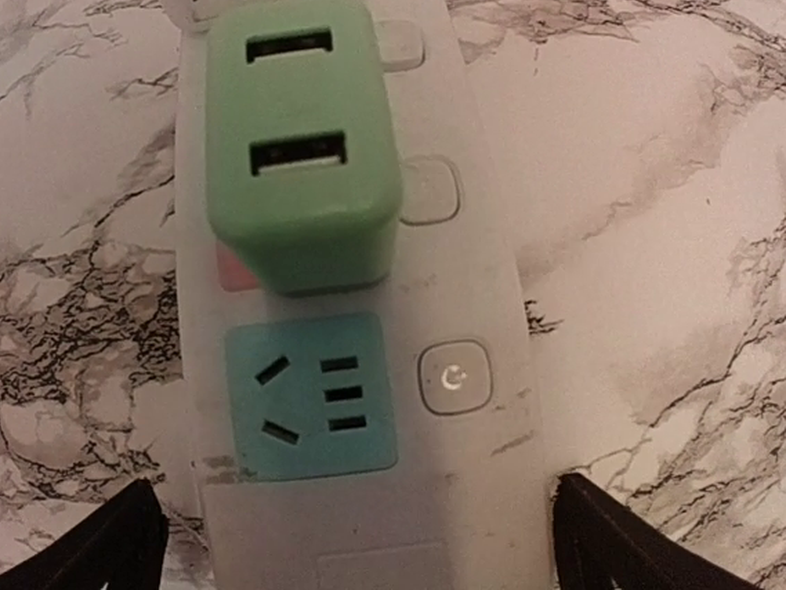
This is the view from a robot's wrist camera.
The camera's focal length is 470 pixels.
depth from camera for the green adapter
6.7 cm
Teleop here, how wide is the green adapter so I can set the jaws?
2.8 cm
